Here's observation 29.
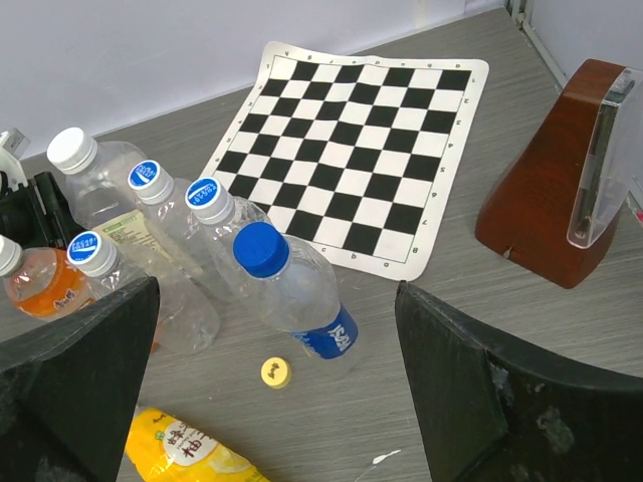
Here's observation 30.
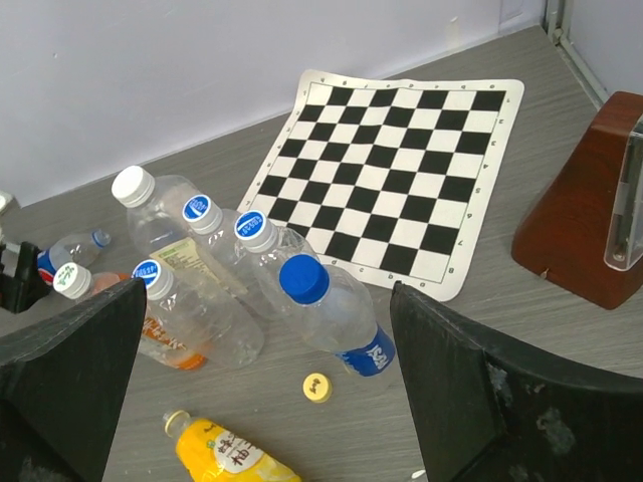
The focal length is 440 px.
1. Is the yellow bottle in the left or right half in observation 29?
left
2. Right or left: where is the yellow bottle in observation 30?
left
